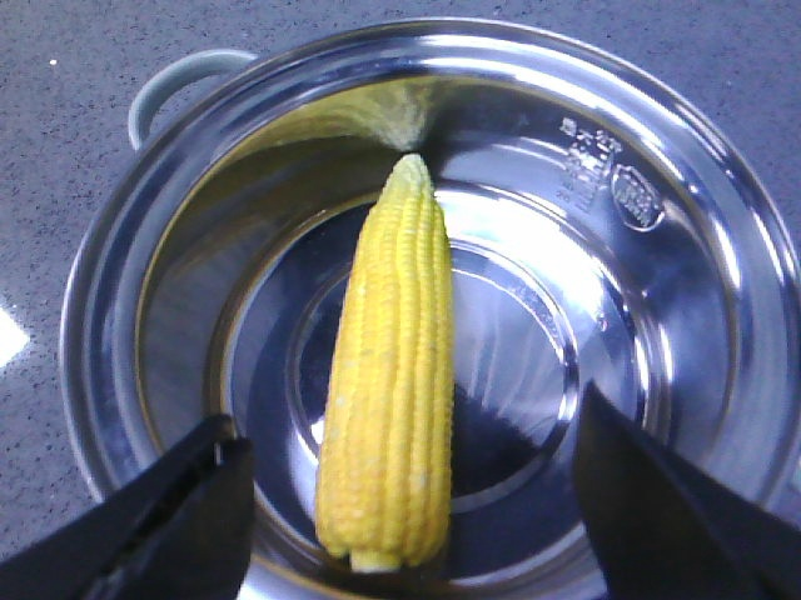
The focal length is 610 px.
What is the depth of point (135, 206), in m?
0.220
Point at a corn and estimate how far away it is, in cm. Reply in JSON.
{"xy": [382, 509], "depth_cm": 20.1}
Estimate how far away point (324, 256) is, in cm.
30.1
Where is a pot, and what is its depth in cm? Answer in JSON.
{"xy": [623, 259], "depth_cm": 26.1}
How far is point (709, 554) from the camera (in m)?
0.069
